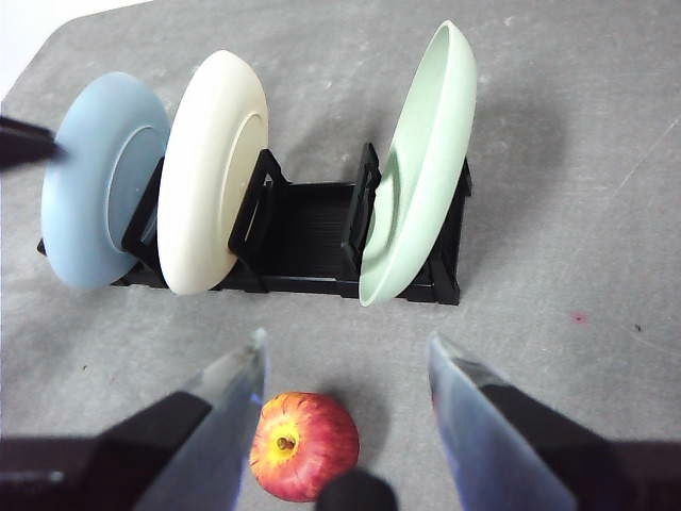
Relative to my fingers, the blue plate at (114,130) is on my left.
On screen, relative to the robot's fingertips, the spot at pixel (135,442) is lower.
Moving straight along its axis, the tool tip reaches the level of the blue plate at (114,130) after 27 cm.
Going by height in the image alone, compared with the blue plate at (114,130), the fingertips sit lower.
